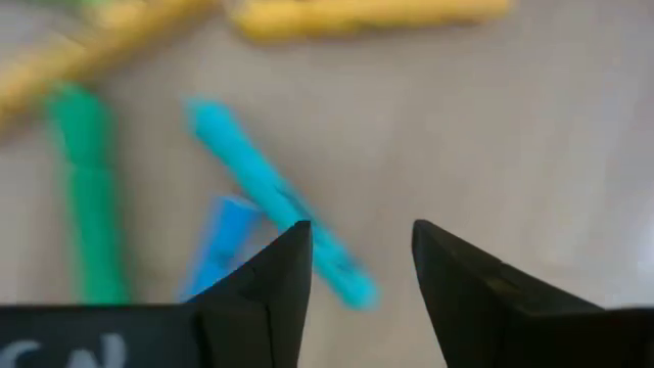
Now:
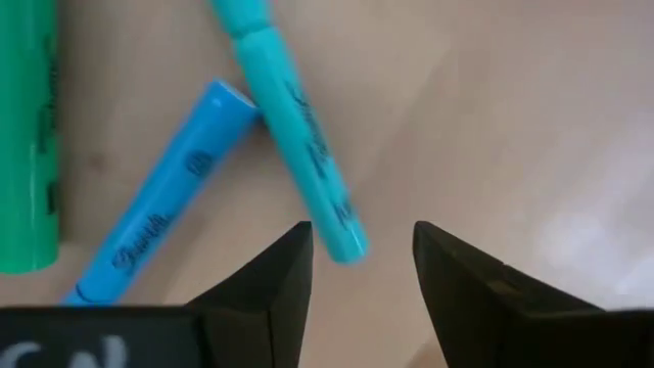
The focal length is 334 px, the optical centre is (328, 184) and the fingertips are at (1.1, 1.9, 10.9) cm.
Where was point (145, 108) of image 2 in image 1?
[178, 227]
